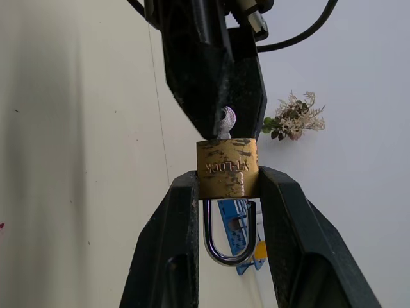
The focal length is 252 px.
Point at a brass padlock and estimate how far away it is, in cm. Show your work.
Position in the image: (227, 168)
Edge pixels: (196, 170), (258, 167)
Size in pixels = √((258 − 196)² + (170 − 167)²) = 62 px
Actual size ≈ 2.4 cm
Distance = focal length × actual size / size in pixels = 252 × 2.4 / 62 = 9.8 cm
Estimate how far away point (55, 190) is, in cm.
19.2
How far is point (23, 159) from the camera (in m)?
0.175
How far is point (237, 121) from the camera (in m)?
0.119
